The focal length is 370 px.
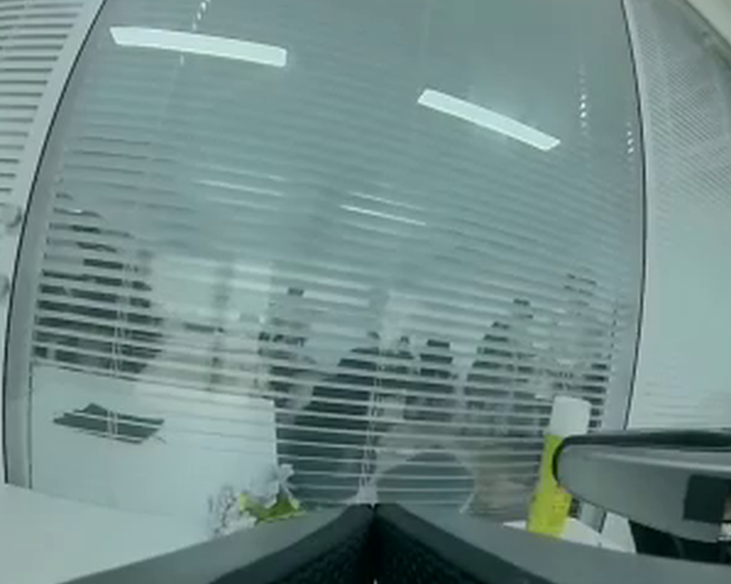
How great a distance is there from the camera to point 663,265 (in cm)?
68.5

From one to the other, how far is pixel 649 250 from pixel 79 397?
103.9 cm

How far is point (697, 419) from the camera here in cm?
71.3

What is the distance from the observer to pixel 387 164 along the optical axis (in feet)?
1.775

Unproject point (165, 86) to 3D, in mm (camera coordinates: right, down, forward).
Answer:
(-286, -304, 467)

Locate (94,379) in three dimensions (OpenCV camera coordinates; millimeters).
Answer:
(-364, 111, 417)

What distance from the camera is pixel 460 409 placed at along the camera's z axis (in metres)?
0.542

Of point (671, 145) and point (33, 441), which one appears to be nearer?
point (33, 441)

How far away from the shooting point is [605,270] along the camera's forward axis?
0.634 metres

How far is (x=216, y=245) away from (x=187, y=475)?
0.319 metres

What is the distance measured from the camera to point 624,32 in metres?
0.729

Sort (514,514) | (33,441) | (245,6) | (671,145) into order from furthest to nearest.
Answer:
(671,145)
(514,514)
(245,6)
(33,441)

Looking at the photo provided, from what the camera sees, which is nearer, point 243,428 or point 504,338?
point 243,428

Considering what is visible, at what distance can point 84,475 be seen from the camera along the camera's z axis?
39.8cm

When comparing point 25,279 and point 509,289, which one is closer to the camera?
point 25,279

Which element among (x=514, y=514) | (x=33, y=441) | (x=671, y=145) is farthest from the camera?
(x=671, y=145)

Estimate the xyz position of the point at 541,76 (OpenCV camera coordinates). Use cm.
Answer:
(33.7, -42.3, 63.5)

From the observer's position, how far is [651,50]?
0.761 meters

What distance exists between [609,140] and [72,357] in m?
1.016

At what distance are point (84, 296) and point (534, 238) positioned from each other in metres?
0.688

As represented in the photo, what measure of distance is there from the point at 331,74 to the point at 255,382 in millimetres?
470

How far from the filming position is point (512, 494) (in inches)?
21.93
